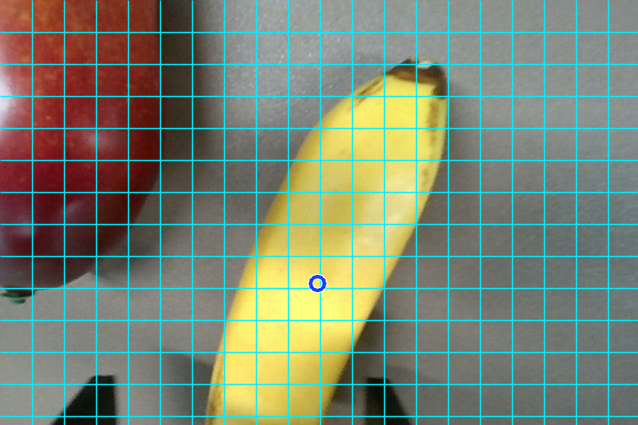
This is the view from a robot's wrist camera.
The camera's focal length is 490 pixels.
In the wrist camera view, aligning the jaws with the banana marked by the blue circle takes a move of 2.2cm right and 5.2cm up.
